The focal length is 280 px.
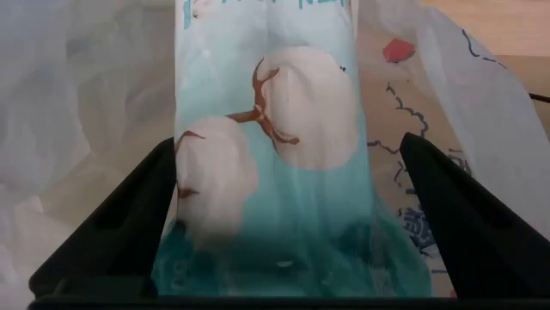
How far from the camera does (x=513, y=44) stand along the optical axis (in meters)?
0.395

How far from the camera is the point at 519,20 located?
0.379 m

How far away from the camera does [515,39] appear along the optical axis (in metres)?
0.391

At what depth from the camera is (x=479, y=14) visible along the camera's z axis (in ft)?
1.280

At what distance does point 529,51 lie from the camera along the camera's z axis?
393mm

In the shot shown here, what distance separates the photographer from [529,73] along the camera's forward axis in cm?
35.6
